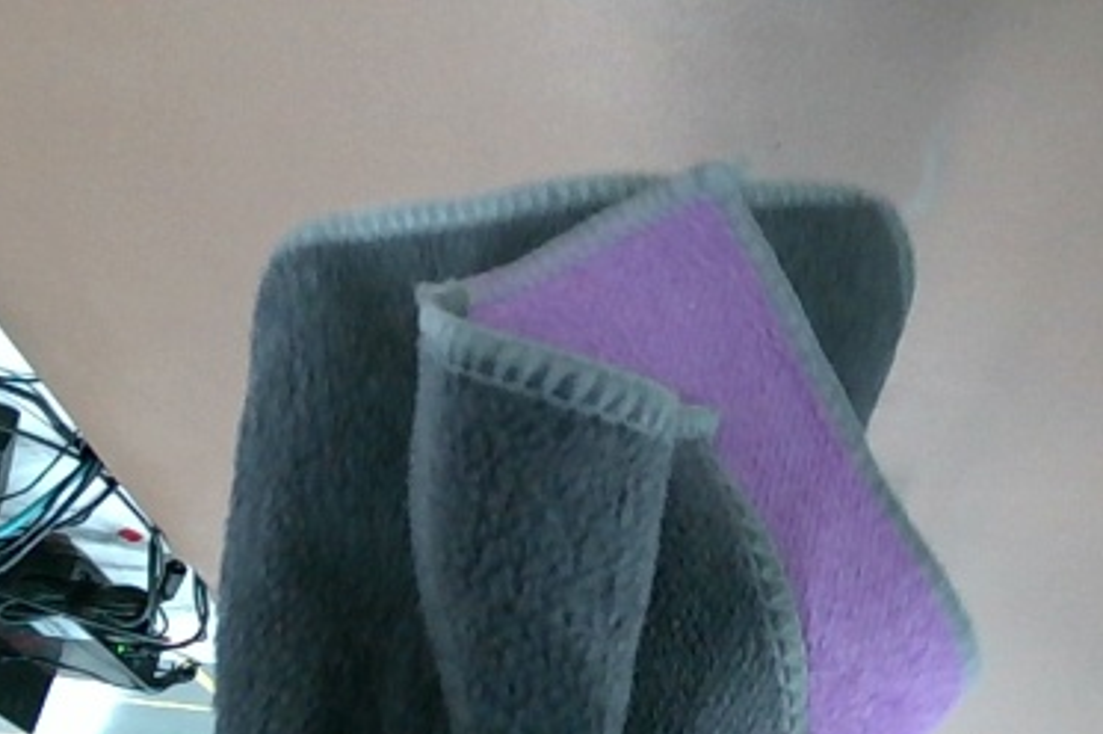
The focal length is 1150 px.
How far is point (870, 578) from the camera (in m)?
0.176
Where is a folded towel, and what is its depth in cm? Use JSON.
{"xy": [548, 551], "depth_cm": 12.8}
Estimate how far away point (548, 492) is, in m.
0.128
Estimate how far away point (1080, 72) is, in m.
0.448
